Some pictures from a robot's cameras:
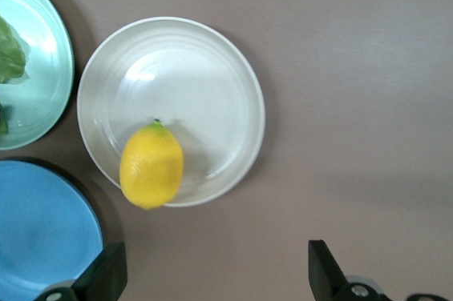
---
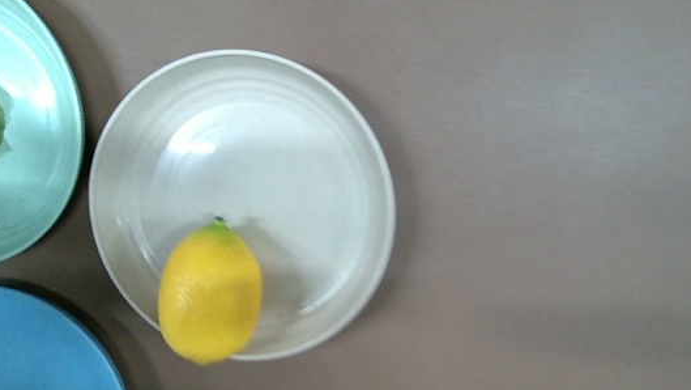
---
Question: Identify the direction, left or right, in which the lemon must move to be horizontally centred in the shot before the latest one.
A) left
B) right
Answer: B

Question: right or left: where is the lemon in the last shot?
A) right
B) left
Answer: B

